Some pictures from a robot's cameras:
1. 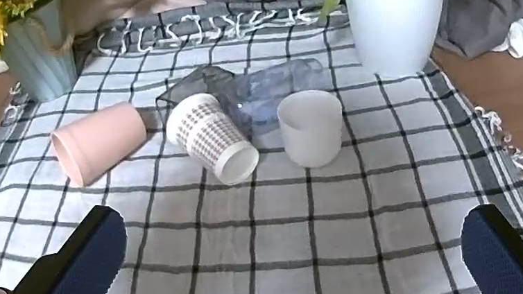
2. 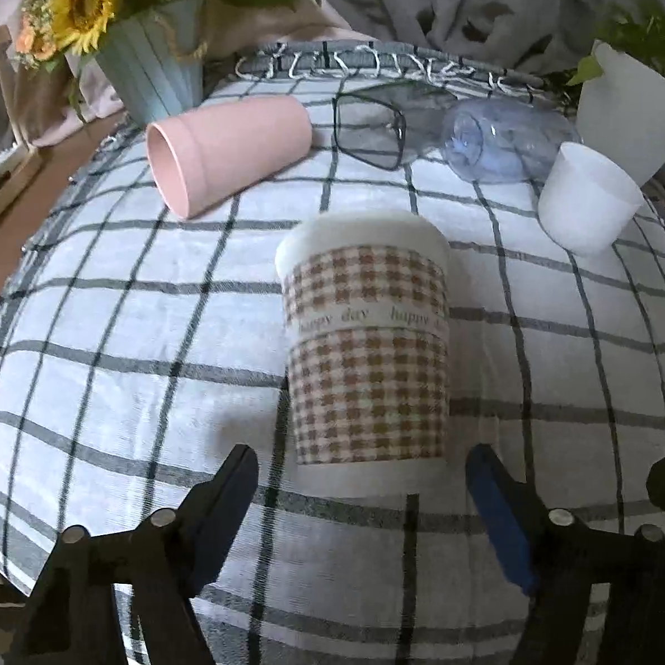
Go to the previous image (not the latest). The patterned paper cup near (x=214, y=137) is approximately 5.8 cm in width.
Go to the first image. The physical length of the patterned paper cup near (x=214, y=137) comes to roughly 11.2 cm.
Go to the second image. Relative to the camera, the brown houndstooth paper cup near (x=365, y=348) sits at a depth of 10.0 cm.
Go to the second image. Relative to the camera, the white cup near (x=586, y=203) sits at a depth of 16.4 cm.
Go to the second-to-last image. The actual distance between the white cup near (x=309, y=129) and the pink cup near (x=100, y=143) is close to 23.8 cm.
